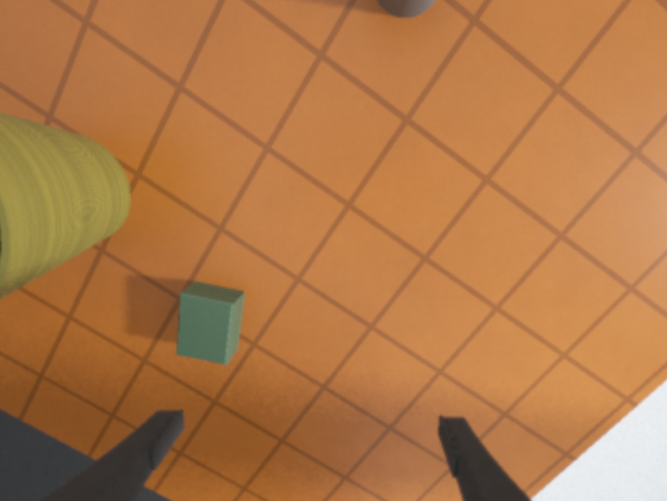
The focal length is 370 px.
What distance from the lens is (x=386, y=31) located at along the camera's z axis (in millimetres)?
193

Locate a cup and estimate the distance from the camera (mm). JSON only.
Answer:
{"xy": [31, 196], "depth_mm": 147}

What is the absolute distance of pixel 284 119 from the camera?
0.679ft

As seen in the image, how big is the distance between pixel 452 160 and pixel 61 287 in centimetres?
25.0

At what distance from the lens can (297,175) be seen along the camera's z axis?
213mm

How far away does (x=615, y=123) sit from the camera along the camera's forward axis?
0.631ft

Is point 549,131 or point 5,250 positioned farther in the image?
point 549,131

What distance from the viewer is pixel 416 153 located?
0.672 feet

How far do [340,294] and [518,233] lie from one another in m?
0.109

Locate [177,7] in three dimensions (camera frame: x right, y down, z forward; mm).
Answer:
(-78, -121, 199)

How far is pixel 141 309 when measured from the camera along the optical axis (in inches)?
9.54

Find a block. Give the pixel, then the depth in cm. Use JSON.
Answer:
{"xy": [209, 321], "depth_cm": 21.5}

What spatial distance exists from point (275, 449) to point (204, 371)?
7.6 centimetres

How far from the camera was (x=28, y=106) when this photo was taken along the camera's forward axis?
21.8 cm

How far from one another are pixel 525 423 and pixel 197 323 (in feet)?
0.720

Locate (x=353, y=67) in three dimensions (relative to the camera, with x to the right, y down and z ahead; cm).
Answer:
(1.1, -9.3, 19.8)

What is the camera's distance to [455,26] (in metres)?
0.189
